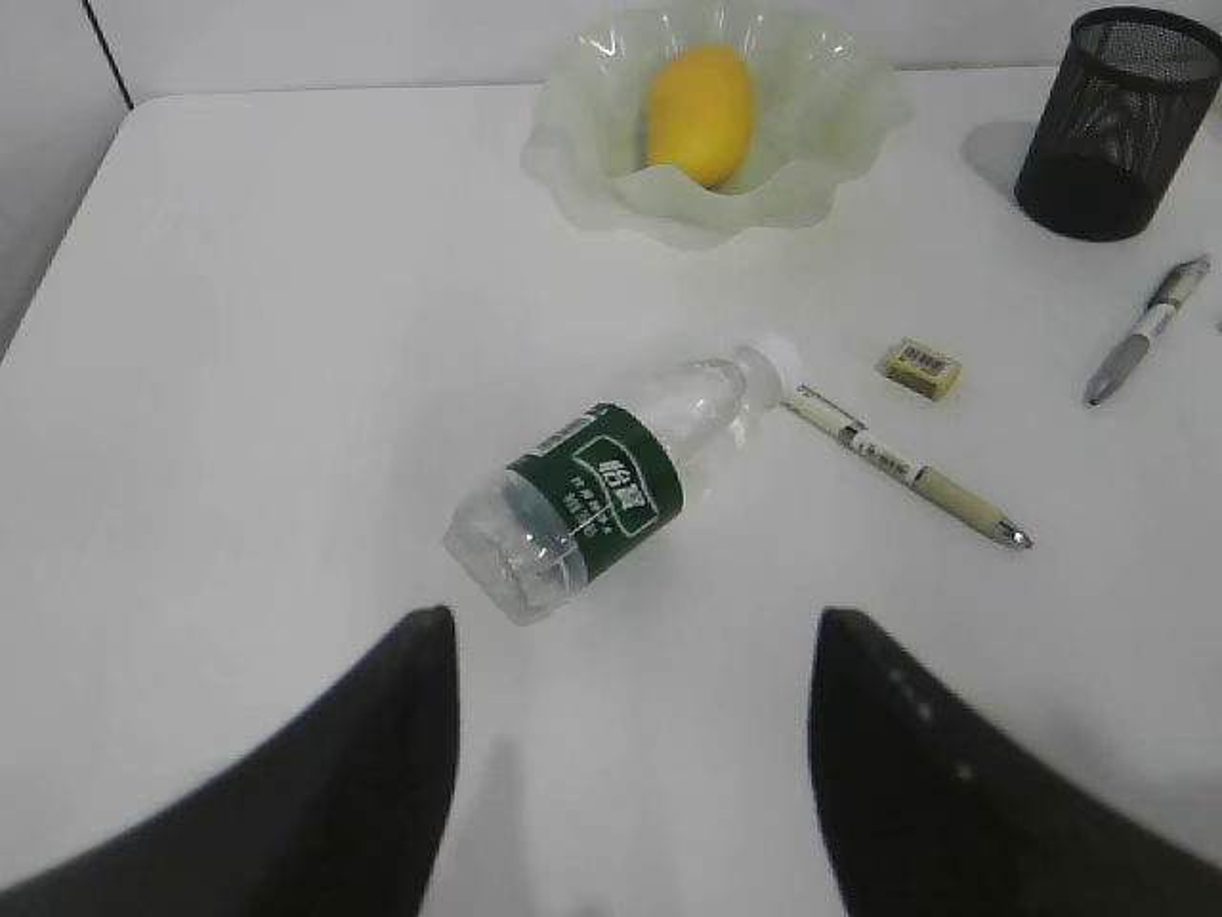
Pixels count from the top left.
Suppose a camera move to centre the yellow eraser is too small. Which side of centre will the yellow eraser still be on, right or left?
right
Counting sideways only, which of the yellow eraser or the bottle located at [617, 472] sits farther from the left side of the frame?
the yellow eraser
